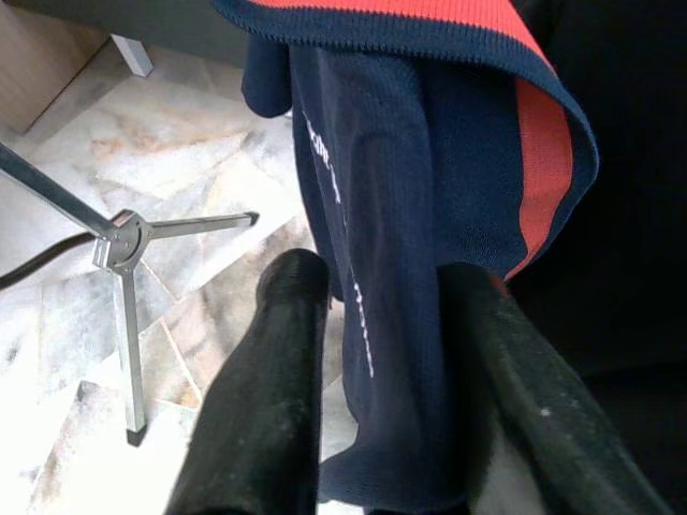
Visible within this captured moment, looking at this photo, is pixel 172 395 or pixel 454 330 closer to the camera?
pixel 454 330

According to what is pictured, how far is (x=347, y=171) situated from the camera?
8.3 cm

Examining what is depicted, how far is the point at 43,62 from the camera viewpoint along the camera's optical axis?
96.4 cm

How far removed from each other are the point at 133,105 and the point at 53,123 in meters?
0.187

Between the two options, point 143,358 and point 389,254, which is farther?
point 143,358

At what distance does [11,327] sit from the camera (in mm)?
811

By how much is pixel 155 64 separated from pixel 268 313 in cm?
123.4

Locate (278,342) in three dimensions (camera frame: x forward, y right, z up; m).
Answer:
(0.065, -0.010, -0.013)

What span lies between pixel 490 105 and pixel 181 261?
86.0cm

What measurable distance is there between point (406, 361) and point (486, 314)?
0.60 inches

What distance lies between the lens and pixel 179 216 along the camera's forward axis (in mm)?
917

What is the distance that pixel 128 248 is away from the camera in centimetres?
55.2

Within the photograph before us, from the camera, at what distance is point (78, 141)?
39.46 inches

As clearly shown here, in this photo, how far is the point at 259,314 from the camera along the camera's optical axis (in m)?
0.075

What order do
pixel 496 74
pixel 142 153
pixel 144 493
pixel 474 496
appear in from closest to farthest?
pixel 474 496 < pixel 496 74 < pixel 144 493 < pixel 142 153

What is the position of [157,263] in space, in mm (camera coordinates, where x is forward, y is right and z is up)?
(869, -379, -11)

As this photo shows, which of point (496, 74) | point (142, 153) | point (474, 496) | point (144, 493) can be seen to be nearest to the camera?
point (474, 496)

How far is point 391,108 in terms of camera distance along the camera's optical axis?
0.251 ft

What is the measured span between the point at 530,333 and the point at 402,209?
29 mm

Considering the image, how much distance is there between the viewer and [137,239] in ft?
1.858

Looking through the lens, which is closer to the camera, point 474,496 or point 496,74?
point 474,496

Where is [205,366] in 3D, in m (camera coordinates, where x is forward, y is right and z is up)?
(0.787, -0.255, -0.196)

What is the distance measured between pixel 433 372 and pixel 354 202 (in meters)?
0.034
